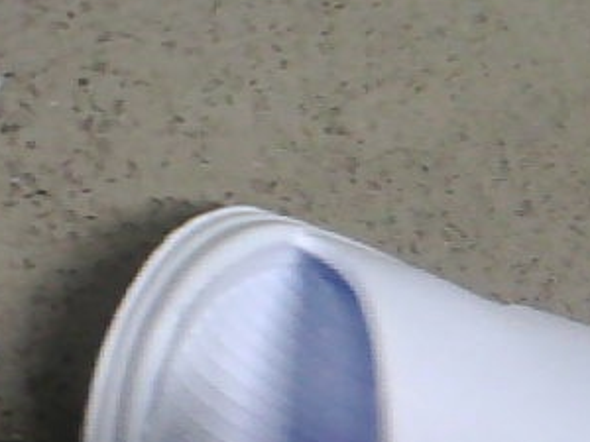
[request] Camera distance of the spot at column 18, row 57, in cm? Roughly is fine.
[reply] around 19 cm
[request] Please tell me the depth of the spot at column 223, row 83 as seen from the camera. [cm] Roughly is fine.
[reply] around 23 cm
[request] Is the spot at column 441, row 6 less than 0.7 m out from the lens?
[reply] yes
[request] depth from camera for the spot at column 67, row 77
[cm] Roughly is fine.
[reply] around 20 cm
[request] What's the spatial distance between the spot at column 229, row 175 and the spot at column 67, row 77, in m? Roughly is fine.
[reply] around 0.04 m
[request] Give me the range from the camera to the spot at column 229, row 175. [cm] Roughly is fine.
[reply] around 22 cm
